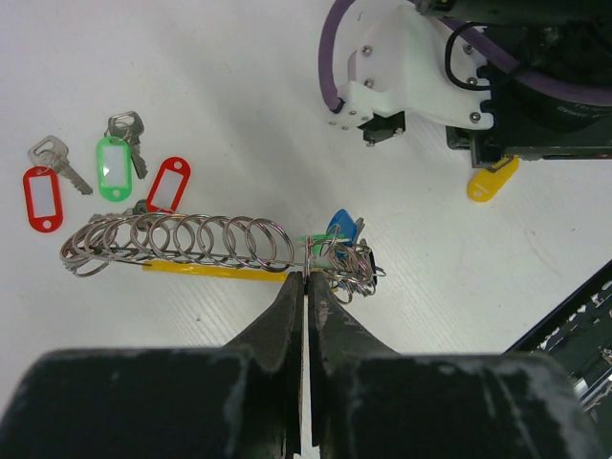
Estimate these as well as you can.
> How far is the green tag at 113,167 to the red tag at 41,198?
5.6 centimeters
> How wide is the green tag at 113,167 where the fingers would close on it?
2.4 centimeters
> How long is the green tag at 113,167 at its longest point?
5.1 centimeters
